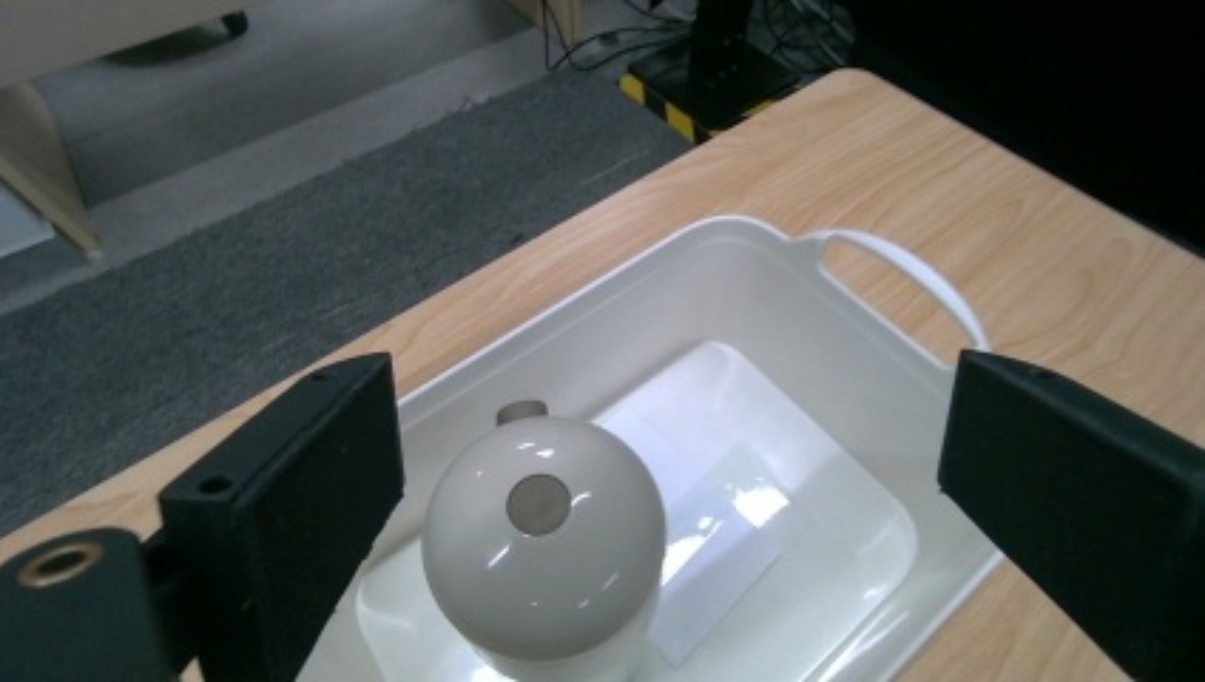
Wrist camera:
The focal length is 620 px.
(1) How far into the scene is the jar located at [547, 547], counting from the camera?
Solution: 0.135 meters
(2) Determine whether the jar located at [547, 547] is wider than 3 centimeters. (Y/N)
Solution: Y
